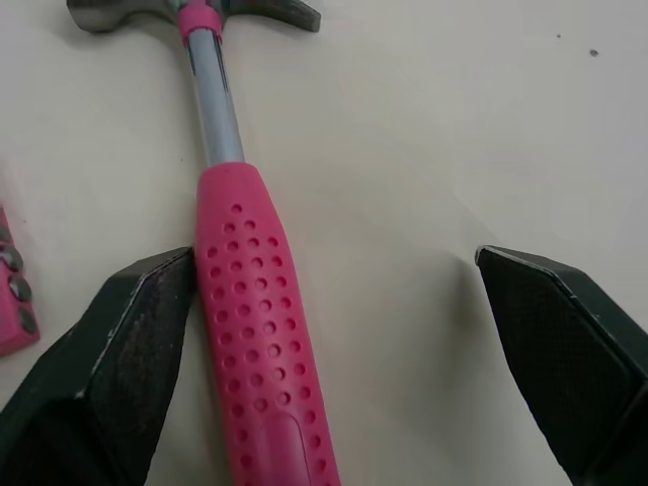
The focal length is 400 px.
Give me the depth of the surface at (346, 225). (Unit: m)
0.105 metres
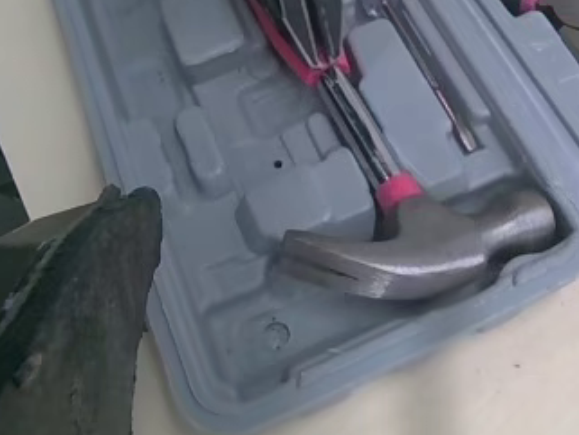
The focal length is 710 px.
Give me the depth of the surface at (340, 407). (Unit: m)
0.191 metres
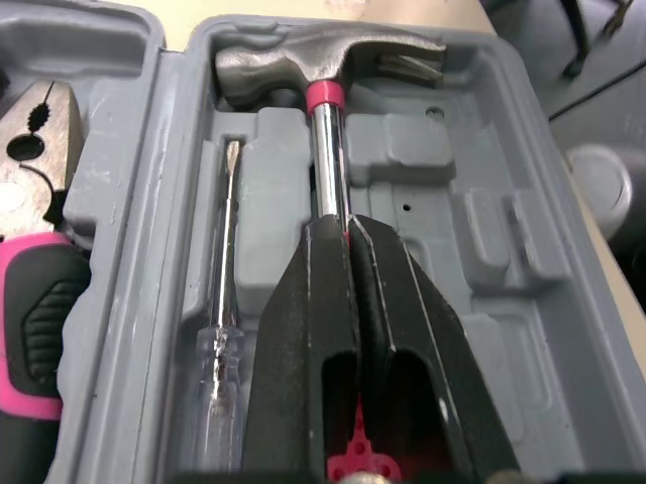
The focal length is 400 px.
Give me the depth of the surface at (16, 403). (Unit: m)
0.083 metres
